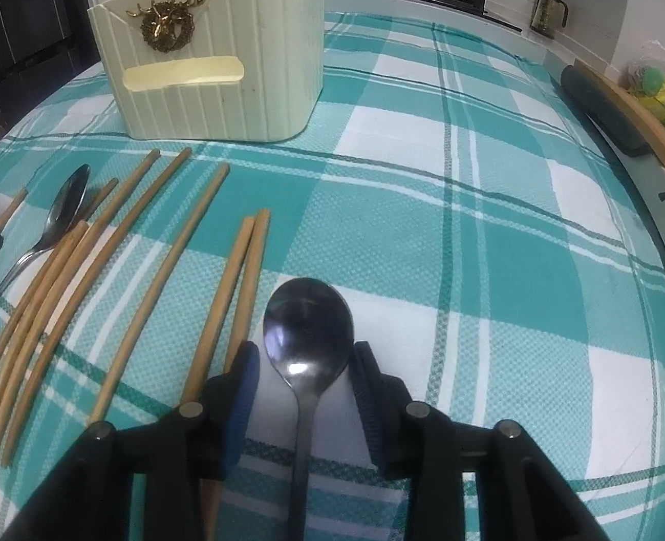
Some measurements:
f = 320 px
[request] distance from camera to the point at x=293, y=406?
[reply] Approximately 11.2cm.
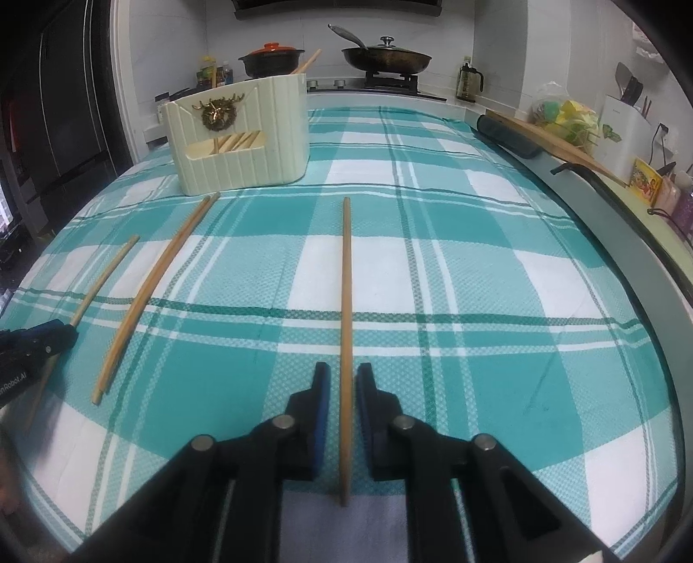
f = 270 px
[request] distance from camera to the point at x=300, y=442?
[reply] Approximately 7.2cm.
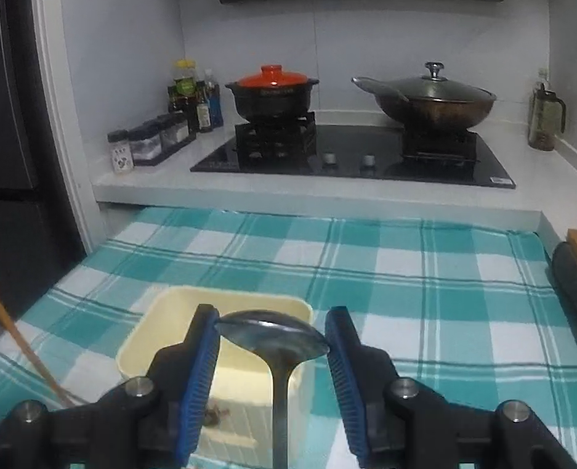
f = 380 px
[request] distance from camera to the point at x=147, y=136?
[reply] Approximately 91.6cm.
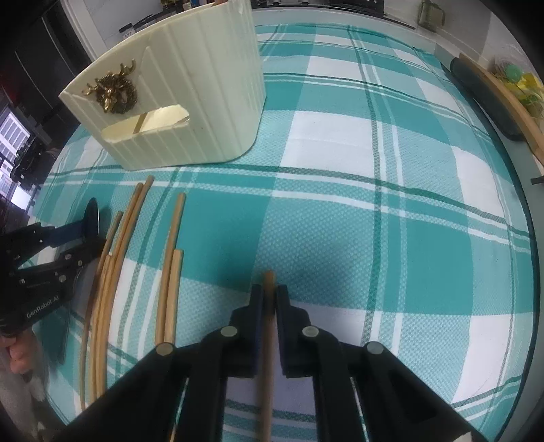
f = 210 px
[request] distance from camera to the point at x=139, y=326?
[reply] Approximately 12.4cm.
